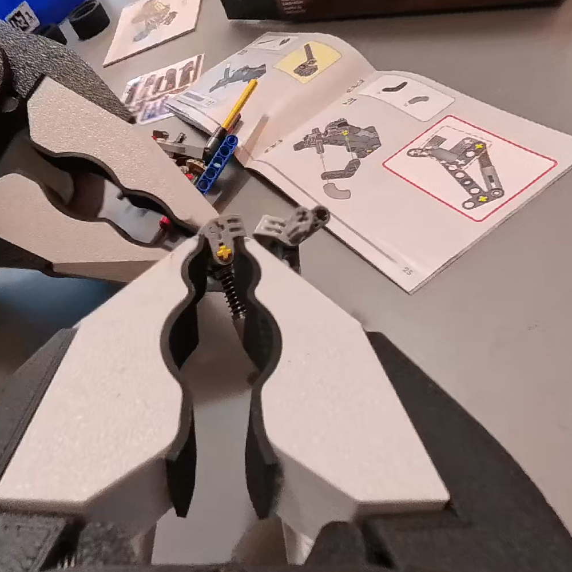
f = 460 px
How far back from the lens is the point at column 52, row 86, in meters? 0.165 m, roughly.
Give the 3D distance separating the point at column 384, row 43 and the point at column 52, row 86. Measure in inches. Straight line: 9.0 in.
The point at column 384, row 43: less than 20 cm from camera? No
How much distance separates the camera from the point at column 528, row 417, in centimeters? Roughly 16.1 cm.
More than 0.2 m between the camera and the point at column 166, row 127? Yes
